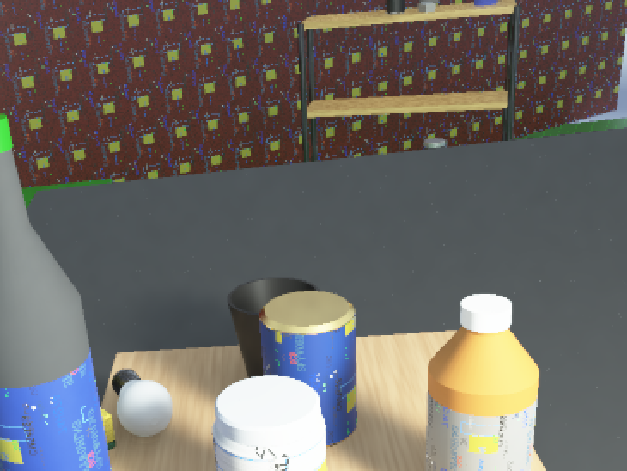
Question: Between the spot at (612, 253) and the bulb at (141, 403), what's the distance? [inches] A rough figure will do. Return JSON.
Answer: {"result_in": 24}

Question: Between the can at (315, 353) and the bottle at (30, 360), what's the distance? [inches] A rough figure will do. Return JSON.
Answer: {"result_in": 9}

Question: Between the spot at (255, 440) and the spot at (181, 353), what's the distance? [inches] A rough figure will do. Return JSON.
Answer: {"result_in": 13}

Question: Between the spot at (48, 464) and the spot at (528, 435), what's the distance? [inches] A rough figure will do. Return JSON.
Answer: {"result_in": 12}

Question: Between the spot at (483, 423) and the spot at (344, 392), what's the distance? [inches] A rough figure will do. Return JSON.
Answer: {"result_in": 5}

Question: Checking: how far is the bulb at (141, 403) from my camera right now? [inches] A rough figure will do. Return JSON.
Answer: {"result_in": 25}

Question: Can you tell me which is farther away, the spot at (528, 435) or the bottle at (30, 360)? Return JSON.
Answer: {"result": "spot at (528, 435)"}

